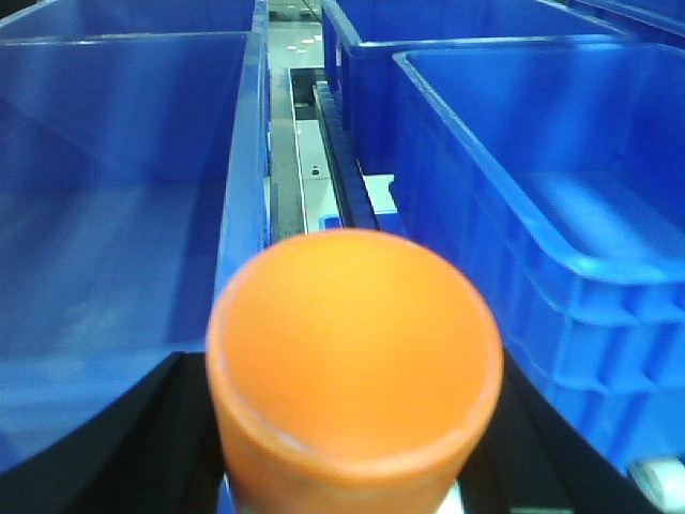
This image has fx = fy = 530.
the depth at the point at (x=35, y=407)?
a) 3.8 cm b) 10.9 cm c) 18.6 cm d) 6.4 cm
c
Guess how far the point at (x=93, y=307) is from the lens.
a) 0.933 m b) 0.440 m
b
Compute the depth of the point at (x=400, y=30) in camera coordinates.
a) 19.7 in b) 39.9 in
b
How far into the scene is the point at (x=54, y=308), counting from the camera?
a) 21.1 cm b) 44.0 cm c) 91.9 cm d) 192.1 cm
b
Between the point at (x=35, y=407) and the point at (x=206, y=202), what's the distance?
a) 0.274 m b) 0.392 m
b
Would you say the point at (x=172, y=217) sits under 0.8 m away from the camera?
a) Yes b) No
a
